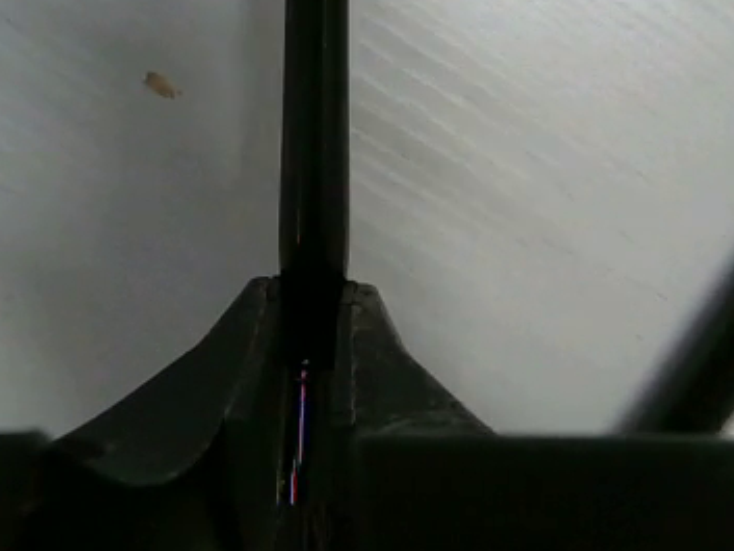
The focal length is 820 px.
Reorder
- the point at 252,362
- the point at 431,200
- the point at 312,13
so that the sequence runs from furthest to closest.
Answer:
the point at 431,200, the point at 312,13, the point at 252,362

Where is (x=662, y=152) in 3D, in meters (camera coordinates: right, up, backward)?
(0.057, 0.024, -0.158)

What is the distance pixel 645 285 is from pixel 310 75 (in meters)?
0.083

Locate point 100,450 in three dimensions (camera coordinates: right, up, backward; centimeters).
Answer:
(-2.4, -1.6, -7.3)

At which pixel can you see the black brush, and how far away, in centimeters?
[315,15], 13.7 centimeters

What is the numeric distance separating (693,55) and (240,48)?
0.083 m

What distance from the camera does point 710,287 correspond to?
0.172 meters

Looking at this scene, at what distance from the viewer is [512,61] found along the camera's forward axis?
14.8 centimetres

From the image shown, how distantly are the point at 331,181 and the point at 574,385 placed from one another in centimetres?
7.4

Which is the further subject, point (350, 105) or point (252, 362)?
point (350, 105)

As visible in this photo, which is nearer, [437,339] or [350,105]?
[350,105]

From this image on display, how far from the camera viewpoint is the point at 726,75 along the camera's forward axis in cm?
15.2

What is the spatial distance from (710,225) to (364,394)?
0.103 meters

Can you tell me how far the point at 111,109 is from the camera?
147mm

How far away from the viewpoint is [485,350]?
176 mm

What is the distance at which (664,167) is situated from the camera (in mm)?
159

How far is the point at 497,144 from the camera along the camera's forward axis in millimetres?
155

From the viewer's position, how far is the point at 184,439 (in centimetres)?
7.9
